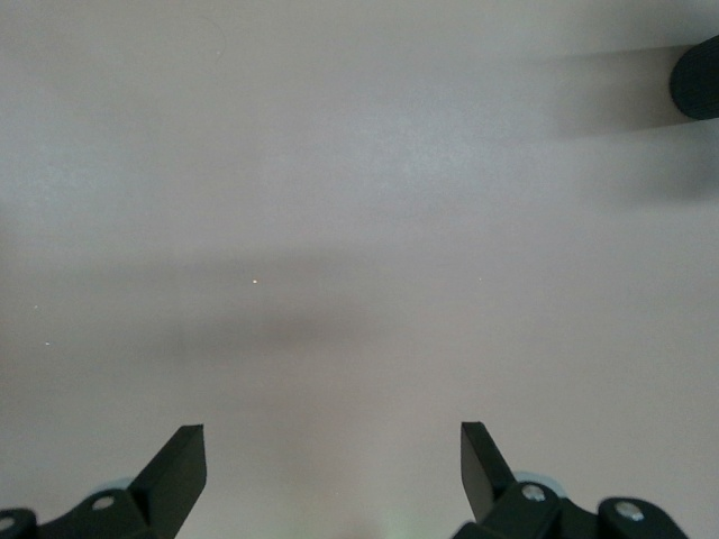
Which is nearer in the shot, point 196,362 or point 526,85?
point 526,85

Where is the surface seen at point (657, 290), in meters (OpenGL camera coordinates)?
(0.418, -0.027, -0.609)

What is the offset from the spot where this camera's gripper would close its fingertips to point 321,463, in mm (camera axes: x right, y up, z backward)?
(-50, -230, -489)

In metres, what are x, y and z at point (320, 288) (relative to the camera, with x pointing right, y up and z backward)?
(-0.058, -0.023, -0.608)

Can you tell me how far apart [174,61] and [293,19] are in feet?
0.537

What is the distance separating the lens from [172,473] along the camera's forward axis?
124 millimetres

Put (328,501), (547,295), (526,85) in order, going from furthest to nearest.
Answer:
1. (328,501)
2. (547,295)
3. (526,85)

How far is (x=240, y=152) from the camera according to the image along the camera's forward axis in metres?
0.578

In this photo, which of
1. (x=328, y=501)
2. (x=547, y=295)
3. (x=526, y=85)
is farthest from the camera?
(x=328, y=501)

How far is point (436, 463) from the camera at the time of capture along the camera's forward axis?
65.3cm

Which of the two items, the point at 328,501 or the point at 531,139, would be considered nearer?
the point at 531,139

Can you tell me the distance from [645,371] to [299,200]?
1.823 ft

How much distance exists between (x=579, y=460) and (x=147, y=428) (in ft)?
2.134

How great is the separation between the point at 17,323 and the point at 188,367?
0.249m

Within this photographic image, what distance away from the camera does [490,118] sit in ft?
1.874

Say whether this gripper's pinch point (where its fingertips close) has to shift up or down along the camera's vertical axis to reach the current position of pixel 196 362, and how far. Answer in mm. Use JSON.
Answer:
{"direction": "down", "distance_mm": 72}

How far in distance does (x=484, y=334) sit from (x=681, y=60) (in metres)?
0.436

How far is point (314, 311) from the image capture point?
61.4cm

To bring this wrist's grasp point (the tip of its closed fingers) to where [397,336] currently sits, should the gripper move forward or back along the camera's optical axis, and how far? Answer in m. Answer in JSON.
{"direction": "forward", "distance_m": 0.456}

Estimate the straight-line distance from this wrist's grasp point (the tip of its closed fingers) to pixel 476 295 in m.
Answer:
0.479

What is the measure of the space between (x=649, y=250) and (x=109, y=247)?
0.751 m

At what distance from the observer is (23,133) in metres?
0.572

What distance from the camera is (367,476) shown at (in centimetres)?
65.7

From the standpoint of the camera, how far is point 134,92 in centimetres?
56.5

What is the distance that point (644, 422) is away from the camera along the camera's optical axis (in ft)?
2.108

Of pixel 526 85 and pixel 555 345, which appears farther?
pixel 555 345

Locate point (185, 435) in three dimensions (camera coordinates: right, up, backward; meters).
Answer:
(-0.061, -0.056, -0.148)
